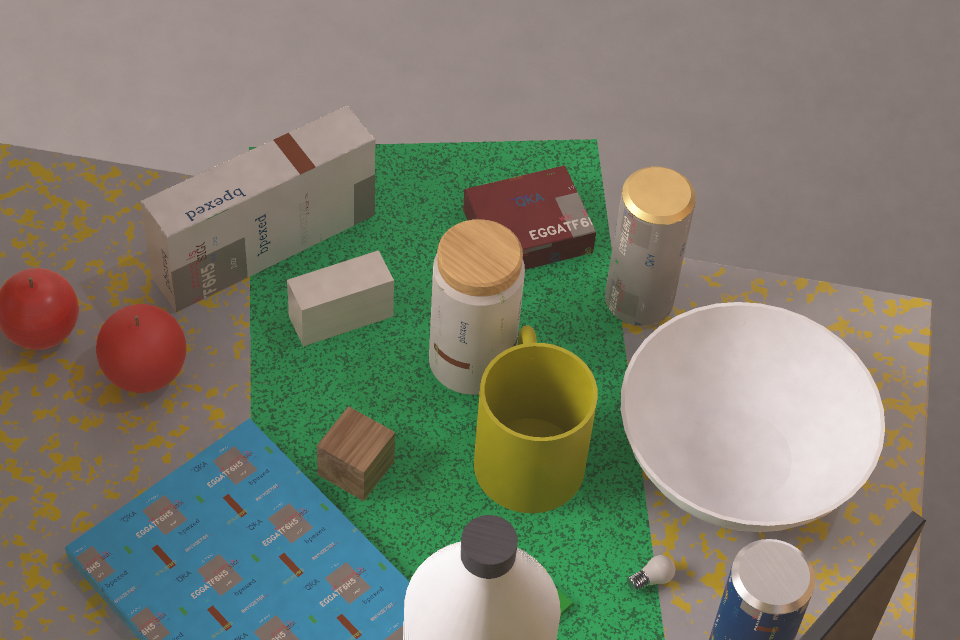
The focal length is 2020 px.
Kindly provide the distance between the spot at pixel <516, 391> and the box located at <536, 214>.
0.18 m
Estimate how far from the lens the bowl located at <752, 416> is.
1.49 m
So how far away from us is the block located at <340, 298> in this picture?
1.48 m
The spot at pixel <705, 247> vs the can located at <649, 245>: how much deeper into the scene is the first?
1.07 m
